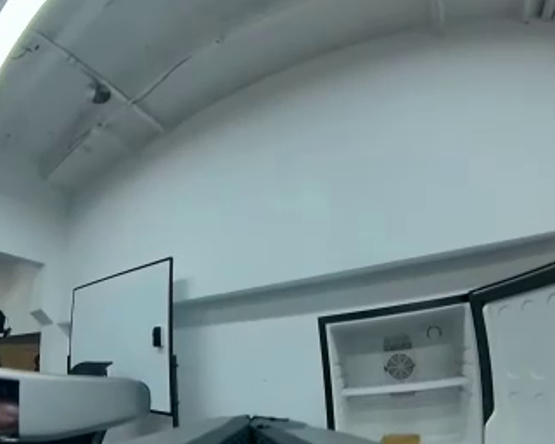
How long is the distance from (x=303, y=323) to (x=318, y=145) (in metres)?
1.005

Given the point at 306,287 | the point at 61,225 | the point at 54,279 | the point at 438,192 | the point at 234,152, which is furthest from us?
the point at 61,225

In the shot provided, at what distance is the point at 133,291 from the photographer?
1472 millimetres

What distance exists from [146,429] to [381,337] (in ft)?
4.442

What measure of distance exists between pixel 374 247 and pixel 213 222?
958mm

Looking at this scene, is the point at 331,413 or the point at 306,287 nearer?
the point at 331,413

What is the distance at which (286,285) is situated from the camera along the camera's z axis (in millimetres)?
1346

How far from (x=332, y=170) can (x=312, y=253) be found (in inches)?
18.69

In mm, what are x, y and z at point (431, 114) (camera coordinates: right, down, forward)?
(833, -612, 1359)

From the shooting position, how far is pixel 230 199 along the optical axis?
163.7 cm

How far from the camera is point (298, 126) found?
167.2 centimetres

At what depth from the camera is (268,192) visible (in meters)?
1.544

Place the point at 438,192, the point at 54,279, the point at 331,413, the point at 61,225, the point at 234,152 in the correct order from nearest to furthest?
the point at 331,413, the point at 438,192, the point at 234,152, the point at 54,279, the point at 61,225

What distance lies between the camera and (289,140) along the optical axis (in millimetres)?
1648

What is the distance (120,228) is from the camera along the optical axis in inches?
80.69

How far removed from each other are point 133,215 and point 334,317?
194.8 cm

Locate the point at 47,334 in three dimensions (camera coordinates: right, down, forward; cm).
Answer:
(-254.7, 110.6, 205.3)

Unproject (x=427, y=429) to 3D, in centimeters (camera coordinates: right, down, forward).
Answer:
(49.5, 60.5, 59.3)

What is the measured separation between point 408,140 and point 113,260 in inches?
88.79

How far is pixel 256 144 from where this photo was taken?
5.745ft

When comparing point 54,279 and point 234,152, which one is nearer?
point 234,152

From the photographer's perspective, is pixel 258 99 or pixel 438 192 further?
pixel 258 99

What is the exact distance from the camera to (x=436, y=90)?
141.1 centimetres
